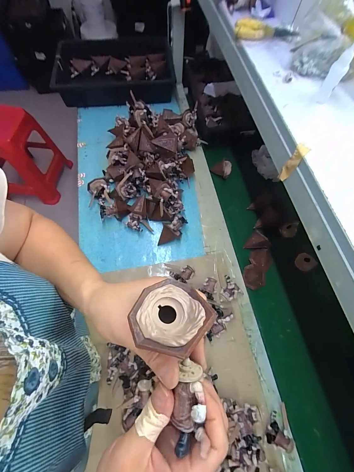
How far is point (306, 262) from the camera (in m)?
0.61
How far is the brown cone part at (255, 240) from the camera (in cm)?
61.5
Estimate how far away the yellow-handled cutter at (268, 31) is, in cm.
41.8
